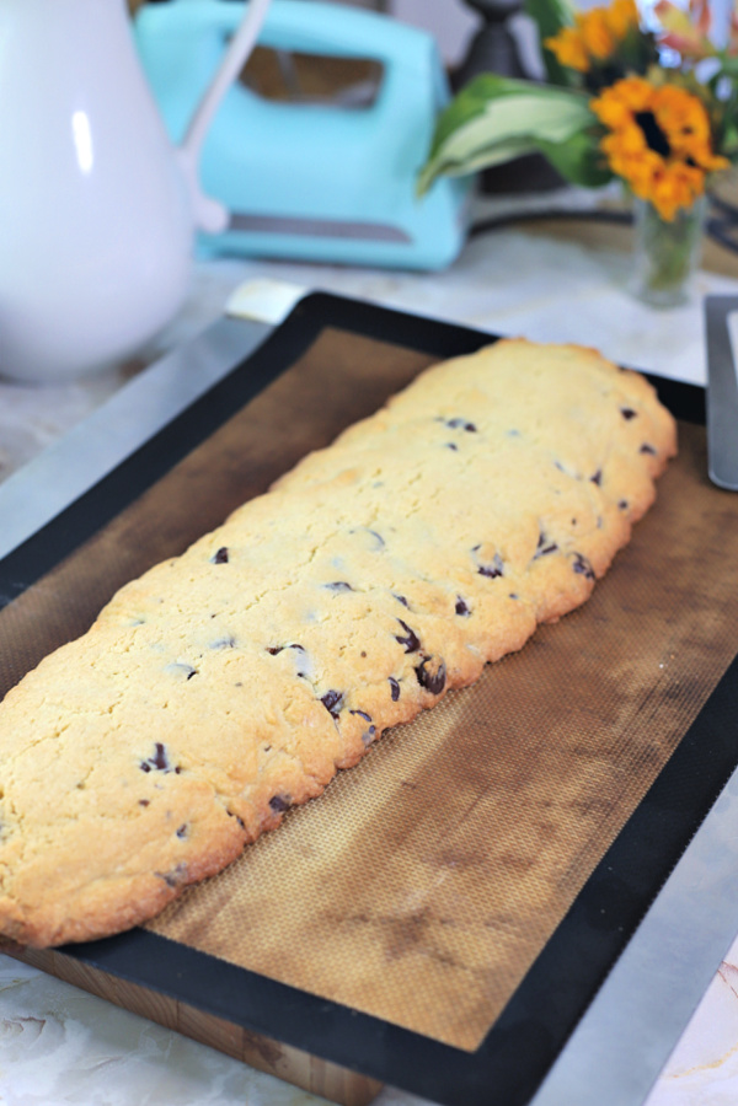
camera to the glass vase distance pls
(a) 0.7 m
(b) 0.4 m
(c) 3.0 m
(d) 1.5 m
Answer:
(d)
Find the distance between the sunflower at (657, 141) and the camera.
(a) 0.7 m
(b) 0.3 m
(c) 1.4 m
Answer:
(c)
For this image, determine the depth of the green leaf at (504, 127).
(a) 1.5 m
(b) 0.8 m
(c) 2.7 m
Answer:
(a)
